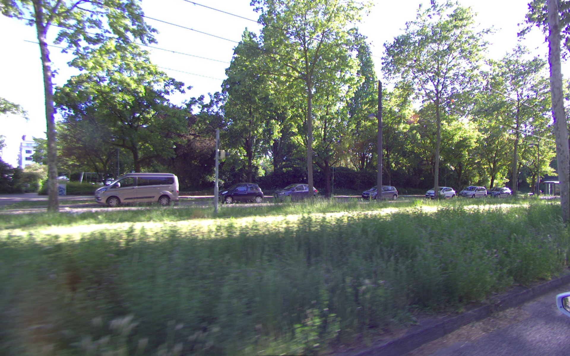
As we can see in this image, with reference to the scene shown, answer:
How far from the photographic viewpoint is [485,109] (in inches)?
1122

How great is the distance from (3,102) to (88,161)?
8.52m

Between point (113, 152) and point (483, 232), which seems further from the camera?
point (113, 152)

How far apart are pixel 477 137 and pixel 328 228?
40.9m

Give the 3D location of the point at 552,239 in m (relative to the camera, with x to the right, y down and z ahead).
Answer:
(4.60, 0.99, 5.06)

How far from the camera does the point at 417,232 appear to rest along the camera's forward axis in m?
5.13

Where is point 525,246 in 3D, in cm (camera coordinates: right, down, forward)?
(370, 99, 453)

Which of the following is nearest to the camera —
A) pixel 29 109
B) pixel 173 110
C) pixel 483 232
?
pixel 483 232

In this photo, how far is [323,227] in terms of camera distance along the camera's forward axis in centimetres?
472

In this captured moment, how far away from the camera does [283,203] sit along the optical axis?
14021 millimetres

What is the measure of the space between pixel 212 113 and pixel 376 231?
23532 mm

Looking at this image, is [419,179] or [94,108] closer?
[94,108]

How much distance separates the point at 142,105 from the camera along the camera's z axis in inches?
820

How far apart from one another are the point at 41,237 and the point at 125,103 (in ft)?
51.6

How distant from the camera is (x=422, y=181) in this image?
2056 inches

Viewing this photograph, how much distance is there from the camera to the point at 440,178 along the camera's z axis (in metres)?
50.8

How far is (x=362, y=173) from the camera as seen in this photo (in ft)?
140

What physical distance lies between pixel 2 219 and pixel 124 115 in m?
11.6

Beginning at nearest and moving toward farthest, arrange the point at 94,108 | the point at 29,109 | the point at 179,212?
the point at 179,212 → the point at 94,108 → the point at 29,109

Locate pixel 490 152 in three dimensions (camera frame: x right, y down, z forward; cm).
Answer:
(3092, -396, 4436)

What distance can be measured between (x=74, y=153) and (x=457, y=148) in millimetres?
43517

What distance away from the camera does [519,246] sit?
4.42 meters

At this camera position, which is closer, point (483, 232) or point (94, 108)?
point (483, 232)
